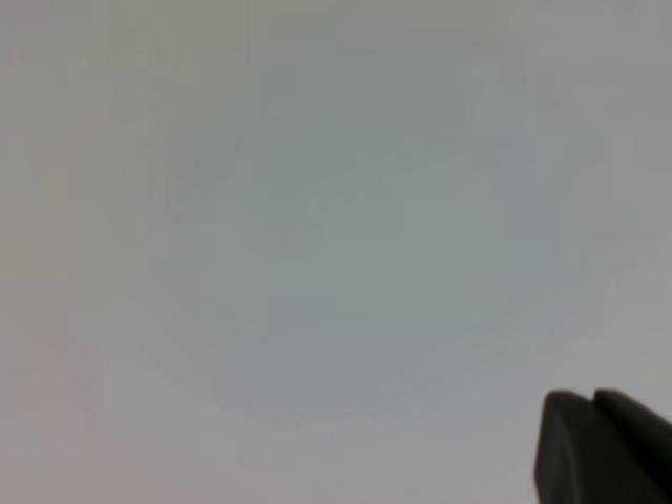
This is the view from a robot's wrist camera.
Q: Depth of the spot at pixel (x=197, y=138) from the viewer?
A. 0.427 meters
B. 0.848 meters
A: A.
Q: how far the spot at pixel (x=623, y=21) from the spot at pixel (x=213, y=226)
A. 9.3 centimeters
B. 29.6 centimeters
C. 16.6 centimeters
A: B.
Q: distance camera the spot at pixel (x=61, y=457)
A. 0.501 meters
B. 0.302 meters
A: A.
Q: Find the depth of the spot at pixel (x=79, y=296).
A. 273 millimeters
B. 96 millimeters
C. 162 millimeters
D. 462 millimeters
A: D.
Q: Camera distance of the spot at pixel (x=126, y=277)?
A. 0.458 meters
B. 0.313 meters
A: A.
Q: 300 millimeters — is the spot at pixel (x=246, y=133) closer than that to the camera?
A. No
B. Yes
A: A.
